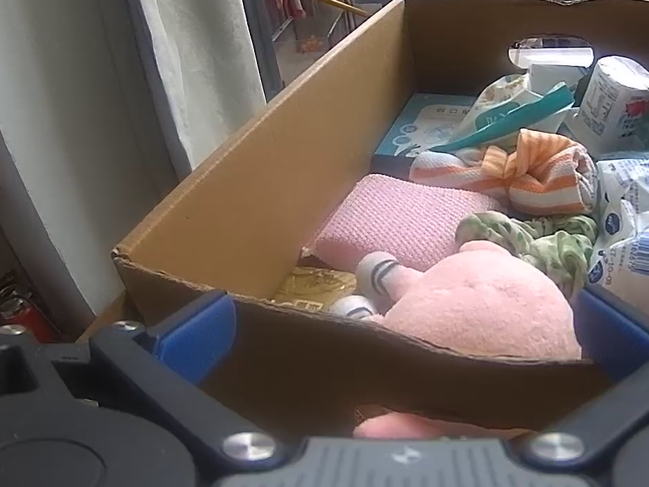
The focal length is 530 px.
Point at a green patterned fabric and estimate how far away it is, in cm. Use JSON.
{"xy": [540, 242], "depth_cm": 27.9}
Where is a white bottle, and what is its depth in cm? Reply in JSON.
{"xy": [613, 100], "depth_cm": 36.3}
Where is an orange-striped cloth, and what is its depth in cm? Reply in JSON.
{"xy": [540, 177], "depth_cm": 32.4}
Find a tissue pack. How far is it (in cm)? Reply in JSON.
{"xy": [420, 129], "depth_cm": 43.8}
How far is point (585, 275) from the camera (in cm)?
26.3
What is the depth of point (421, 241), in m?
0.301
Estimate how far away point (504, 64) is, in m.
0.488
